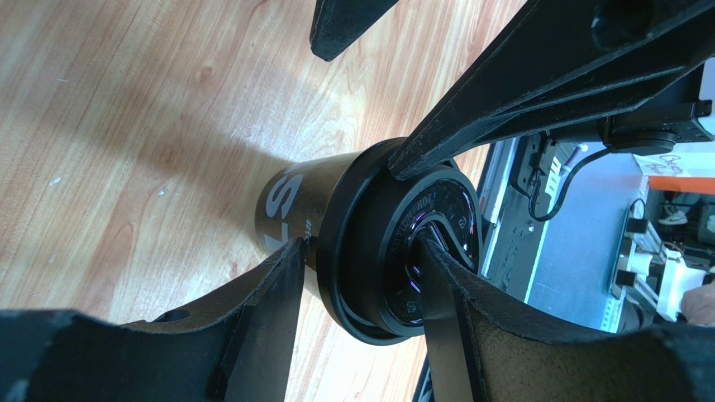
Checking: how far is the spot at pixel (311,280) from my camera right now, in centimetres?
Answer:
14.3cm
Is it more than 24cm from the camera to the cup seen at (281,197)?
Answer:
no
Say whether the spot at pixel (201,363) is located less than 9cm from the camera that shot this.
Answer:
yes
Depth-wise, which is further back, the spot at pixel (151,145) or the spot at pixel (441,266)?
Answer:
the spot at pixel (151,145)
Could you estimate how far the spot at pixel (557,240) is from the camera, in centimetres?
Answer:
48.8cm
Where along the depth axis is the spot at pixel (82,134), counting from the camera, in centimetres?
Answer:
15.5cm
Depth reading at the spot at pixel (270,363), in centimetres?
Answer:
9.4cm
